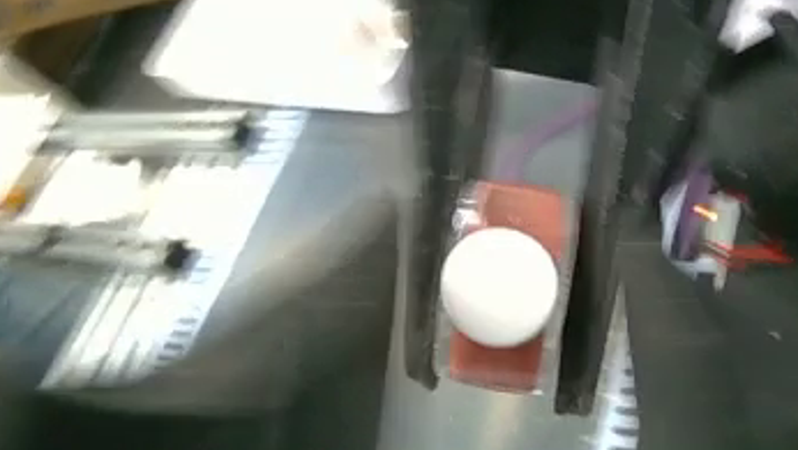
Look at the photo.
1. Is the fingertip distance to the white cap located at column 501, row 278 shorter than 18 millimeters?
No.
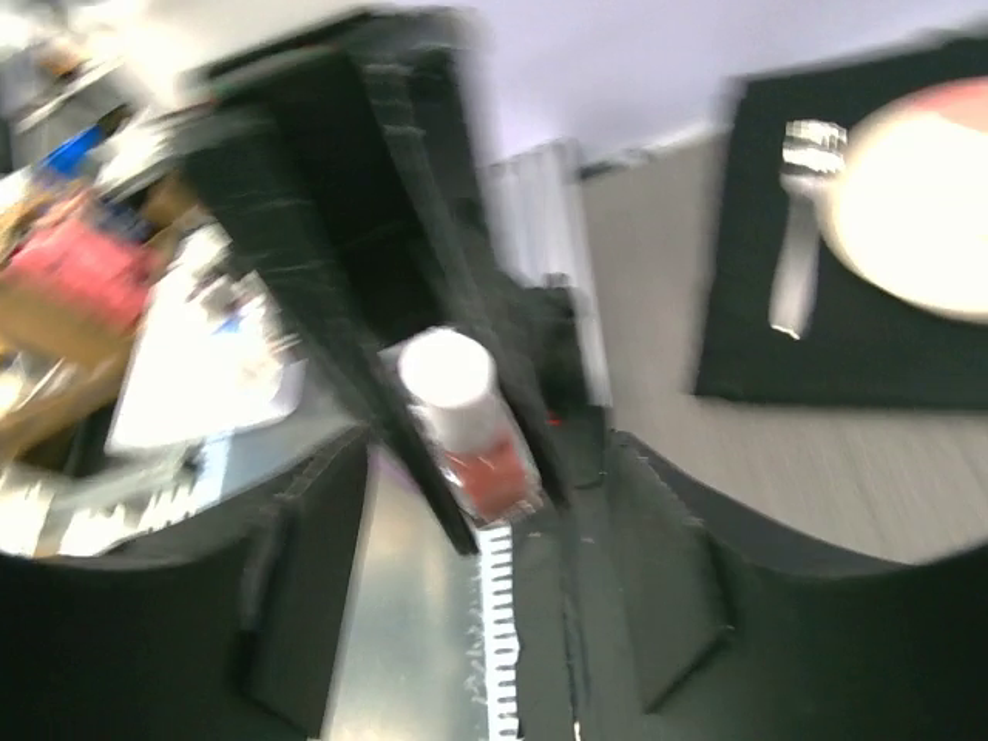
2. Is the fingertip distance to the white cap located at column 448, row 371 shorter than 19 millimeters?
No.
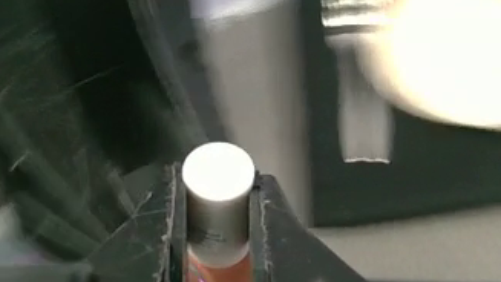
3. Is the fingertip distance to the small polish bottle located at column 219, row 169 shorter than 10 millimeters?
No.
